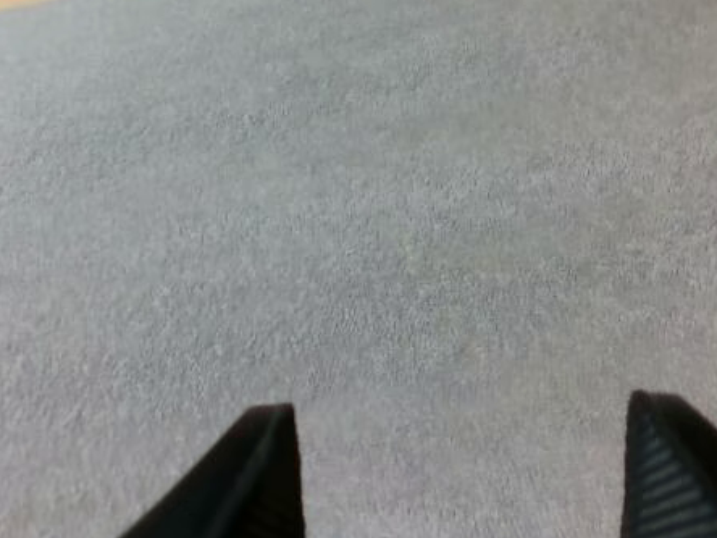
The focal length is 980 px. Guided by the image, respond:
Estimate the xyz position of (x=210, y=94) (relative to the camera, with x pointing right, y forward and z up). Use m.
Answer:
(-0.085, 0.568, 0.100)

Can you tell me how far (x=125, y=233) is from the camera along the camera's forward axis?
1.660 feet

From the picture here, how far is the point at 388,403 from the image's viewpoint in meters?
0.39

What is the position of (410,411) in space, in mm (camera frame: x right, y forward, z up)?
(21, 387, -56)

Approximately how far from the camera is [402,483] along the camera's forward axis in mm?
366

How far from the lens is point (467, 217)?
0.45m

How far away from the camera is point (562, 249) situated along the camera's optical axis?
42.4cm

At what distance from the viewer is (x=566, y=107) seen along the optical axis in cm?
48.7

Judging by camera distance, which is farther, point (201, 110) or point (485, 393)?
point (201, 110)

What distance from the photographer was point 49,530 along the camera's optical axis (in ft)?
1.30

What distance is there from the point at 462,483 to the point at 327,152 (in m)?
0.21

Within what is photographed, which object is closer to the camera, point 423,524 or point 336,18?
point 423,524

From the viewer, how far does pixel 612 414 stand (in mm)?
361

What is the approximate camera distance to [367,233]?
1.516 ft

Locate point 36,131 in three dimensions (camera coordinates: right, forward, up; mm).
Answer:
(-187, 586, 80)

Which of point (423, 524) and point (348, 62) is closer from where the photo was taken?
point (423, 524)

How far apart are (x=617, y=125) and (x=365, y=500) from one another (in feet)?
0.73

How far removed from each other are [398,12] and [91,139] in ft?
0.63

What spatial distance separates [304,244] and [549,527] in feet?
0.62

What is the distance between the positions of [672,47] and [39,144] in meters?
0.35

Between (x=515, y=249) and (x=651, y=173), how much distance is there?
73mm
